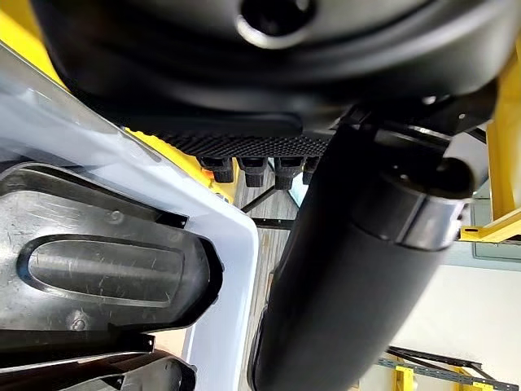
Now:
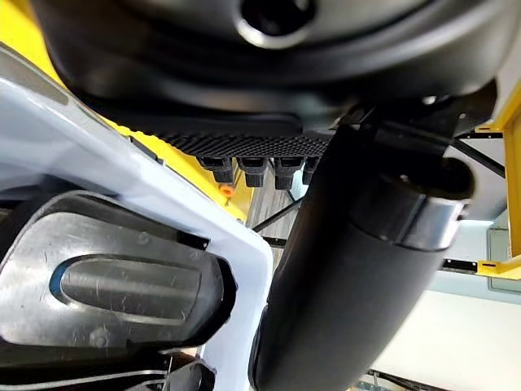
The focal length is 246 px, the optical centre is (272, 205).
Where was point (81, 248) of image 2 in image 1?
[49, 229]
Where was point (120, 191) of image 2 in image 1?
[82, 167]
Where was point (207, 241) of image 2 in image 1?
[185, 219]
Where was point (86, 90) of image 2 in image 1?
on the gripper
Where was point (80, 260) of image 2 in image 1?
[49, 241]
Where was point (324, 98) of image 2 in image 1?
on the gripper
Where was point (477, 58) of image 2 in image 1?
on the gripper
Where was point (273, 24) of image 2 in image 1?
on the gripper
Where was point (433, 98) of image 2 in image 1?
on the gripper
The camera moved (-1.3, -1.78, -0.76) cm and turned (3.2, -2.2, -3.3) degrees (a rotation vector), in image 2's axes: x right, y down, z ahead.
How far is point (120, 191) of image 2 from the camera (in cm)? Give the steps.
Same point in image 1: (82, 167)
Lens distortion: small
Corrected for the turn = (82, 167) rotated by (-3.2, 2.2, 3.3) degrees = (100, 172)
Shift in x = 100 - 120 = -20 px
Pixels from centre = 100 - 272 = -172 px
Depth = (focal length * move right - pixels from centre * move ahead) / shift = (246 * (-1.3) - (-172) * (-0.76)) / (-20) = (-319.8 - 130.72) / (-20) = -450.52 / (-20) = 22.5 cm
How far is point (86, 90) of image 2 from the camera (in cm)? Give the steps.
Same point in image 1: it moves with the camera, so can't triangulate
Depth by eye: about 5.2 cm
